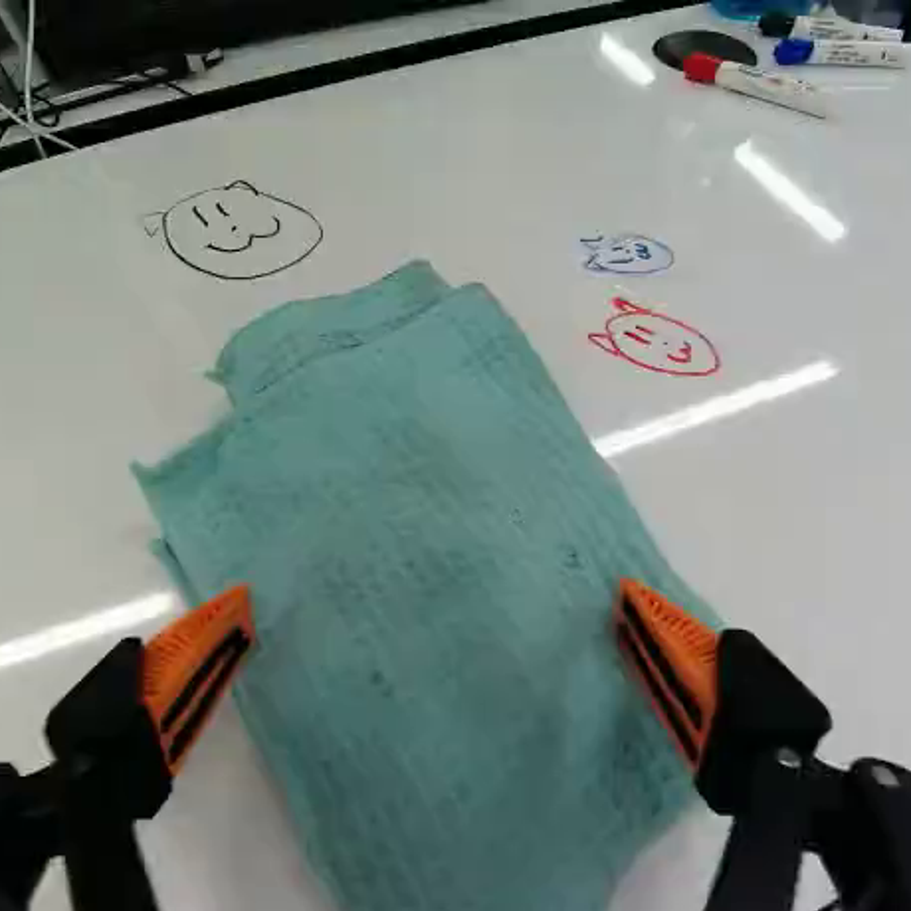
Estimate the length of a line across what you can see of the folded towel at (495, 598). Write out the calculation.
Real size: about 17.2 cm
Opposite edges: (241, 720), (644, 528)
Size in pixels = sqrt((644 - 241)^2 + (720 - 528)^2) = 446 px
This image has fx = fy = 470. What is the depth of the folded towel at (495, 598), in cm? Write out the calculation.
Distance from the camera = focal length * real size / size in pixels = 470 * 17.2 / 446 = 18.1 cm
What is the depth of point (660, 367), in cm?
24.9
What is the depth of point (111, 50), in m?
0.403
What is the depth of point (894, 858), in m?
0.084
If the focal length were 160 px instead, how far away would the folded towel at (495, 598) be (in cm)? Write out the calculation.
Distance from the camera = focal length * real size / size in pixels = 160 * 17.2 / 446 = 6.2 cm
